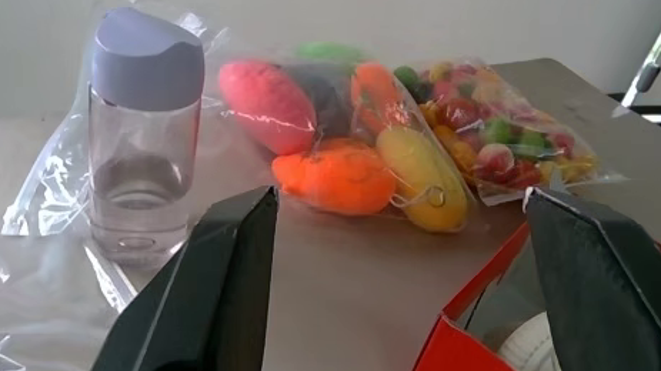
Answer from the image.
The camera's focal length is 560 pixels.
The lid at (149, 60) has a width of 5.7 cm.
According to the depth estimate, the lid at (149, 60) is 29.4 cm from the camera.
